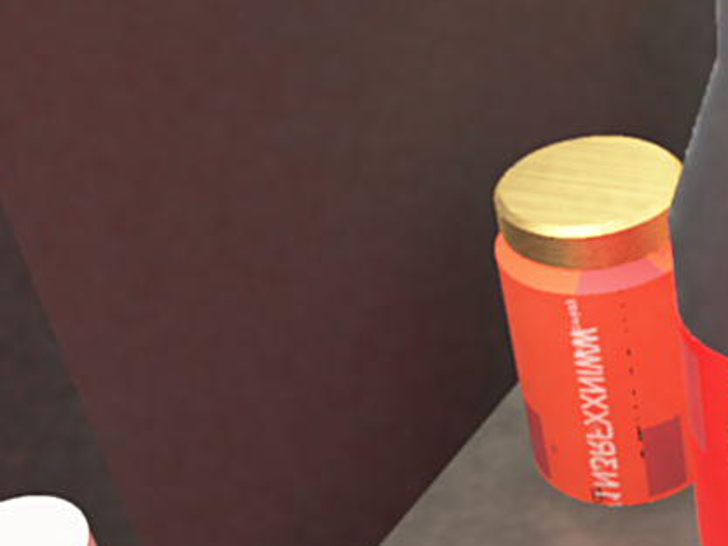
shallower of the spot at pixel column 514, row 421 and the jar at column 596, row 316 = jar at column 596, row 316
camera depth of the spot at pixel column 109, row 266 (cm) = 31.5
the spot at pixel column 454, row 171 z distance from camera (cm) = 42.8
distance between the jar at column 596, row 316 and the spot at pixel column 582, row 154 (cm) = 5.3
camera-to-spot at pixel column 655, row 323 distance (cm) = 38.1
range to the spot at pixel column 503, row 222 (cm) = 38.4
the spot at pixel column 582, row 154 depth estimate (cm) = 40.0
